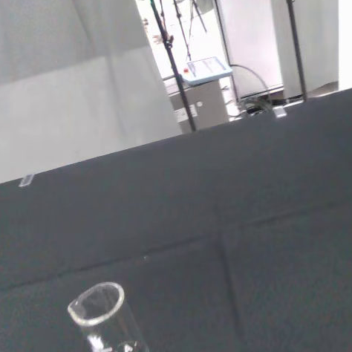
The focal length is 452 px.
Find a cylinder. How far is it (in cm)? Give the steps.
Location: (96, 304)
Edges: (83, 335), (131, 314)
Size in the image = √((131 - 83)² + (335 - 314)²) = 52 px
Physical size ≈ 2.5 cm
Depth = focal length × physical size / size in the image = 452 × 2.5 / 52 = 21.7 cm
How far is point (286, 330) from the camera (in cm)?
43.2
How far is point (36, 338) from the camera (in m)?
0.507
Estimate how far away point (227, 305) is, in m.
0.477
